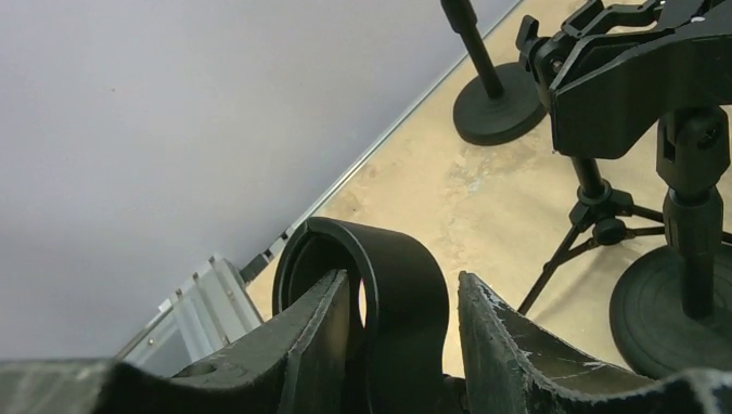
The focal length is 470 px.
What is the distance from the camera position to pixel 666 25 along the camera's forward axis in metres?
0.138

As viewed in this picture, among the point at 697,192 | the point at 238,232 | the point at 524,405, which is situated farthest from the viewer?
the point at 238,232

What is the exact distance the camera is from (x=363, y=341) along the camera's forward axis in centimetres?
12.6

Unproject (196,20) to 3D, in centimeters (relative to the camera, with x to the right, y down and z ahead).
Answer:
(-16.8, -18.6, 49.3)

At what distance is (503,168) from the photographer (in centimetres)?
45.7

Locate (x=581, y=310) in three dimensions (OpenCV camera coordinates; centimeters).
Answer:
(16.2, 7.8, 33.7)

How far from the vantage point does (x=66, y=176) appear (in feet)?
1.643

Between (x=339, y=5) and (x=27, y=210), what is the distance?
0.391 m

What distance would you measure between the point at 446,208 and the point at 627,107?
1.092 ft

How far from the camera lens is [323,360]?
93mm

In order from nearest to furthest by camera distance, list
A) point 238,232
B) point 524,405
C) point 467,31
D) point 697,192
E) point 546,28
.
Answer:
point 524,405 < point 697,192 < point 467,31 < point 546,28 < point 238,232

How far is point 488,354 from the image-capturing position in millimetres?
91

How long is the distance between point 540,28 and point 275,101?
0.322 m

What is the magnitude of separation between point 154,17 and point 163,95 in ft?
0.246

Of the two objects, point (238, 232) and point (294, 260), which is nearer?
point (294, 260)

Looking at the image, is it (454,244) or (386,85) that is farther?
(386,85)

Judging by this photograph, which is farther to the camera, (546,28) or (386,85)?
(386,85)

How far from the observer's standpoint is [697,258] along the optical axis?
0.722ft

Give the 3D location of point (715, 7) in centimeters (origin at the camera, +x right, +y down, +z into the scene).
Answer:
(11.0, -6.3, 14.0)

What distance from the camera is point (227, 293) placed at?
0.576 m

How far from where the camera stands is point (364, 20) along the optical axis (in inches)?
22.63

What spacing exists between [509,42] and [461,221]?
0.835ft

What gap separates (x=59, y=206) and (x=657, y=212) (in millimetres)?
557
